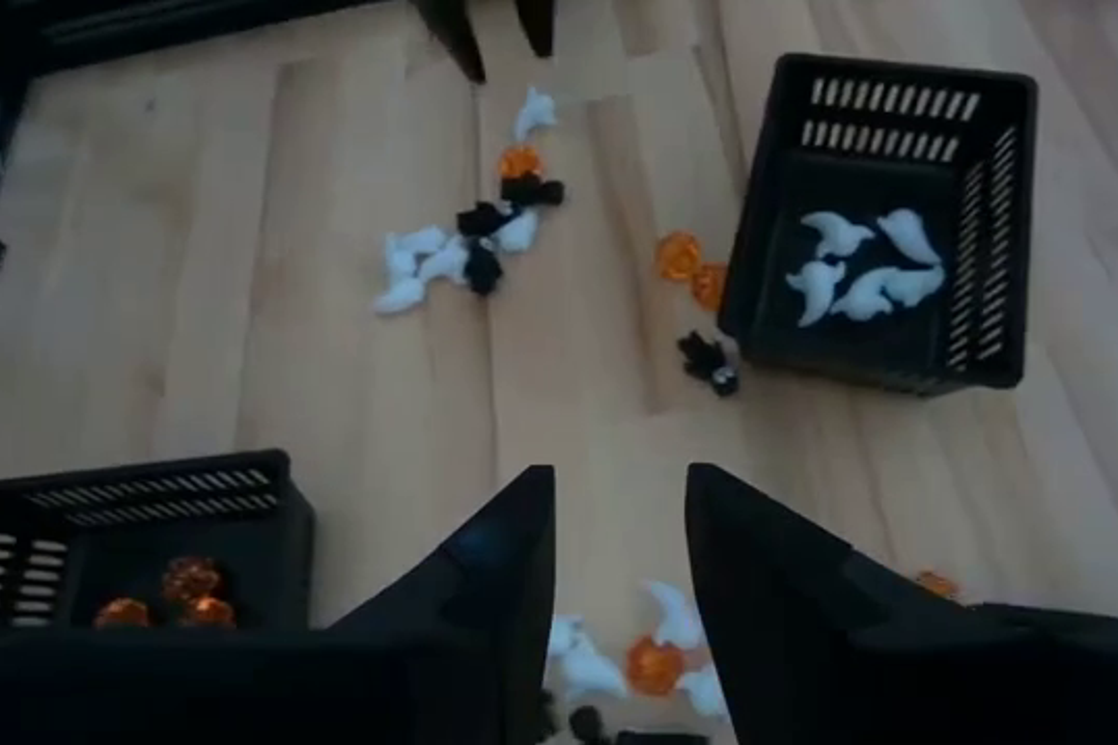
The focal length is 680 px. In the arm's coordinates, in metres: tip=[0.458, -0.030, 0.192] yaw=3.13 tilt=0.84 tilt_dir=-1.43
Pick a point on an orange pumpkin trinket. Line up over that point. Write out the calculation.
Orange pumpkin trinket: pixel (656, 663)
Going straight down, the gripper lands at: (653, 630)
Offset right in the picture ≈ 0.000 m
Offset up in the picture ≈ -0.013 m
Picture right, in the arm's axes = (cos(yaw), sin(yaw)) = (cos(3.13), sin(3.13)) = (-1.000, 0.012)
Picture up, in the arm's axes = (-sin(yaw), cos(yaw)) = (-0.012, -1.000)
Move = offset right · picture right + offset up · picture up = 0.000 · (-1.000, 0.012) + (-0.013) · (-0.012, -1.000) = (0.000, 0.013) m
Target = tip + move = (0.458, -0.030) + (0.000, 0.013) = (0.458, -0.017) m
Distance to move = √(0.000² + 0.013²) = 0.013 m
Lined up already (within 0.02 m)? 0.013 < 0.02, so yes
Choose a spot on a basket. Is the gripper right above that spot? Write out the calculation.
Basket: pixel (890, 135)
Going straight down, the gripper lands at: (653, 630)
Offset right in the picture ≈ 0.133 m
Offset up in the picture ≈ 0.230 m
Picture right, in the arm's axes = (cos(yaw), sin(yaw)) = (cos(3.13), sin(3.13)) = (-1.000, 0.012)
Picture up, in the arm's axes = (-sin(yaw), cos(yaw)) = (-0.012, -1.000)
Move = offset right · picture right + offset up · picture up = 0.133 · (-1.000, 0.012) + 0.230 · (-0.012, -1.000) = (-0.136, -0.228) m
Target = tip + move = (0.458, -0.030) + (-0.136, -0.228) = (0.322, -0.258) m
Distance to move = √((-0.136)² + (-0.228)²) = 0.265 m
Lined up (within 0.02 m)? 0.265 ≥ 0.02, so no
